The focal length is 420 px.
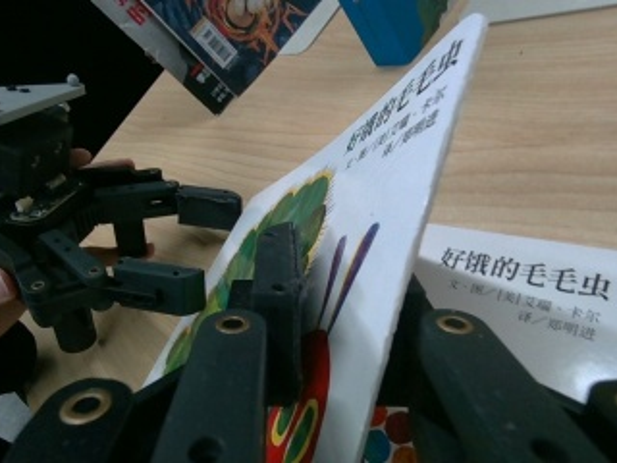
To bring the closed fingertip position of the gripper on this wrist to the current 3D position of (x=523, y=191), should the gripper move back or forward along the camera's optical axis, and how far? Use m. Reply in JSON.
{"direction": "forward", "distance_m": 0.055}

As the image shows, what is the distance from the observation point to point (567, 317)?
0.135m

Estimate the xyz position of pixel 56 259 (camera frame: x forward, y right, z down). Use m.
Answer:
(0.190, -0.118, 0.013)

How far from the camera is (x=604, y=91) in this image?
0.172 meters

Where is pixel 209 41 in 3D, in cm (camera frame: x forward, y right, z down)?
(34.5, -8.3, -15.9)

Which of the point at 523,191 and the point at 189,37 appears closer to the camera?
the point at 523,191

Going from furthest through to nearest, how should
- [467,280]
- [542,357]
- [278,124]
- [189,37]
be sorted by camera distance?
[189,37], [278,124], [467,280], [542,357]

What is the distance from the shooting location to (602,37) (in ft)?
0.611

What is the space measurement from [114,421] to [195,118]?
0.381 metres

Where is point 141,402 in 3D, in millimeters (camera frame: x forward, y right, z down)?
(62, -25, 26)

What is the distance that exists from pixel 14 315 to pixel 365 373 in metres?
0.253

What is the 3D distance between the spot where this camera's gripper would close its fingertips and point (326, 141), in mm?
159

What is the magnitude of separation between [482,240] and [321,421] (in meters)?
0.114

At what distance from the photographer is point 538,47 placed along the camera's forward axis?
20.4cm

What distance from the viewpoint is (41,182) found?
0.218 metres

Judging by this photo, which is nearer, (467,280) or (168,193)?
(467,280)

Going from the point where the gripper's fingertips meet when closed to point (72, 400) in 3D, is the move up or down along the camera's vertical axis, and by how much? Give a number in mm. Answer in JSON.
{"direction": "down", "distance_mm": 17}

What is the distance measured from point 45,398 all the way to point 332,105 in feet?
0.946

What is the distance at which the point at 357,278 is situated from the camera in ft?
0.276

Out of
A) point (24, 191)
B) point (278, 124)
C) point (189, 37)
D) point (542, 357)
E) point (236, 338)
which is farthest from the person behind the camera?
point (189, 37)

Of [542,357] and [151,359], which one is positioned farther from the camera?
[151,359]

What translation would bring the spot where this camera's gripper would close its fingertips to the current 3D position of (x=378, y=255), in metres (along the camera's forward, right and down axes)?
(-0.032, 0.011, -0.002)

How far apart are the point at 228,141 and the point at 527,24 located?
21.4 centimetres

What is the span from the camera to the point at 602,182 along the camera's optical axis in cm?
15.3

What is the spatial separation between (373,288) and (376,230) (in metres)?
0.013

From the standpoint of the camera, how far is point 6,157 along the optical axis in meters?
0.193

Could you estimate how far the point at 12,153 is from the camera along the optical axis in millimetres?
193
